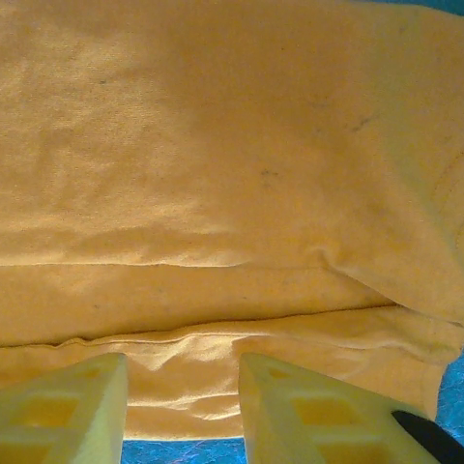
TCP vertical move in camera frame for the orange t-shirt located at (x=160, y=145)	up
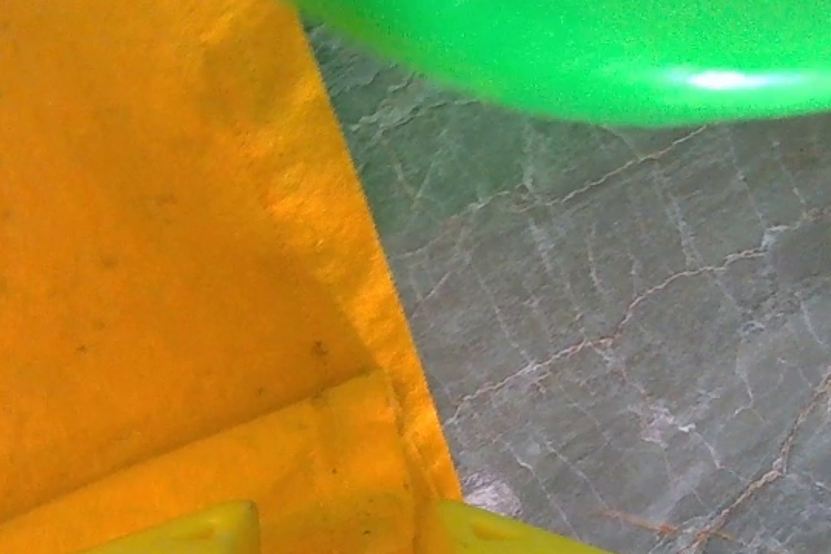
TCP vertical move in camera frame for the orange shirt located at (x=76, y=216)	up
